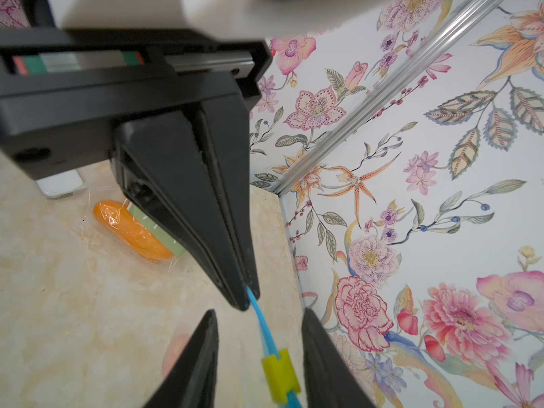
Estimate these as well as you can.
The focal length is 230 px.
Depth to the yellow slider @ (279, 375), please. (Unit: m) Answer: Approximately 0.095 m
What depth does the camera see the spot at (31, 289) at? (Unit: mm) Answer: Approximately 324 mm
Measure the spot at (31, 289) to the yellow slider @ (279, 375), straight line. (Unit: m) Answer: Approximately 0.425 m
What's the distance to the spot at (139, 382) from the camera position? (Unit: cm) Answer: Approximately 35.4 cm
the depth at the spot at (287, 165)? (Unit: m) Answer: Approximately 0.780 m
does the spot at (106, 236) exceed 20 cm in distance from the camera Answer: Yep
